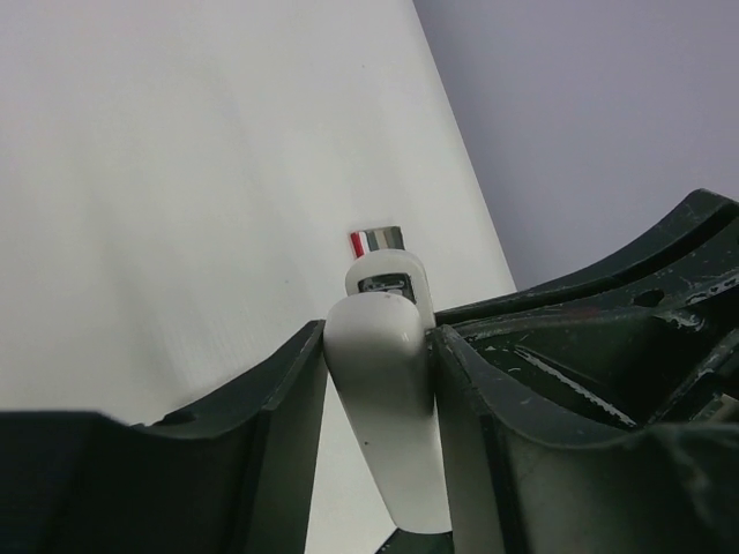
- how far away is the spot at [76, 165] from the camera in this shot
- Maybe 27.5 centimetres.
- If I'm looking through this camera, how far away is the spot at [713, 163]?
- Depth: 56.1 centimetres.
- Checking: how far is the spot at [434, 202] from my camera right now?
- 58.0 centimetres, roughly.
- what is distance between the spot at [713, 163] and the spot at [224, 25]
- They're about 58.7 centimetres apart.
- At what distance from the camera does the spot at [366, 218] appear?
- Close to 47.0 centimetres.
